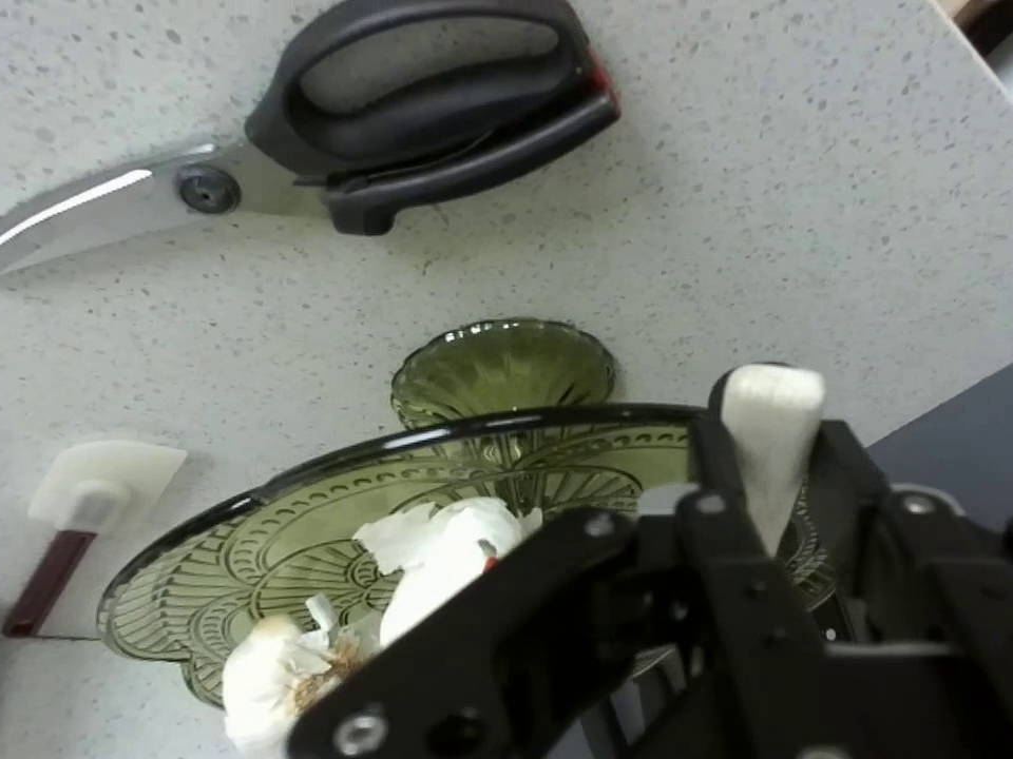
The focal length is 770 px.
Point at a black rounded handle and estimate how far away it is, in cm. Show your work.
Pixel: (473, 98)
Edges: (259, 102), (587, 45)
Span in the image = √((587 − 259)² + (102 − 45)²) = 333 px
Real span ≈ 10.0 cm
Distance = focal length × real span ÷ span in the image = 770 × 10.0 ÷ 333 = 23.1 cm
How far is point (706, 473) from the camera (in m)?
0.14
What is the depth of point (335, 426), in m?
0.40
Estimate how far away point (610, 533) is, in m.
0.12
